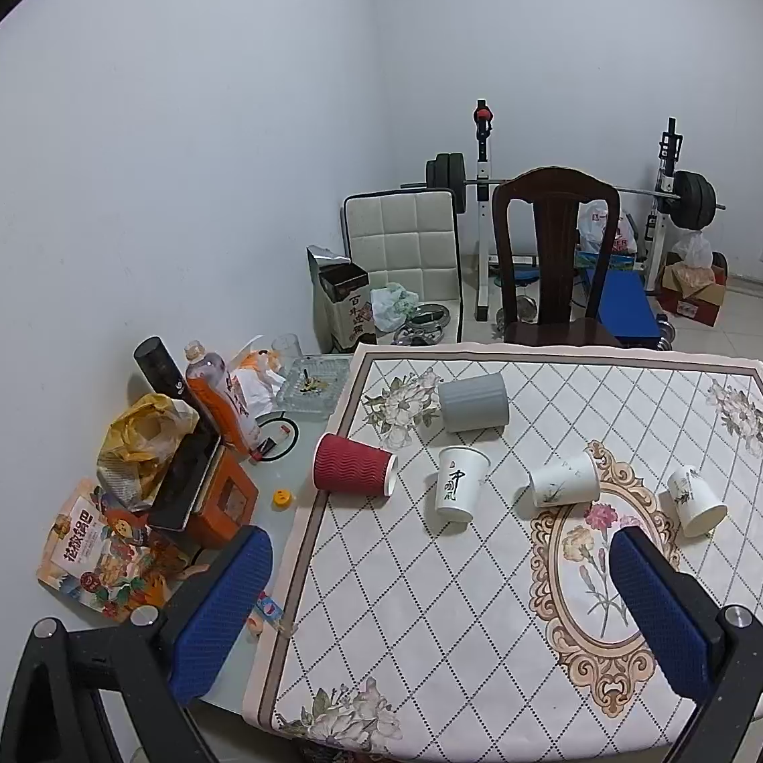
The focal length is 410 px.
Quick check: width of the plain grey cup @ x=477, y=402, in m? 0.100 m
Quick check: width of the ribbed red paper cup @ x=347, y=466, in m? 0.069 m
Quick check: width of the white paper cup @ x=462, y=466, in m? 0.058 m
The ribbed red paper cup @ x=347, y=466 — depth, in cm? 54.8 cm
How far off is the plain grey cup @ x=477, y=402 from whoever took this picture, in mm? 610 mm
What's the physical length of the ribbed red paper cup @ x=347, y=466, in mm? 115 mm
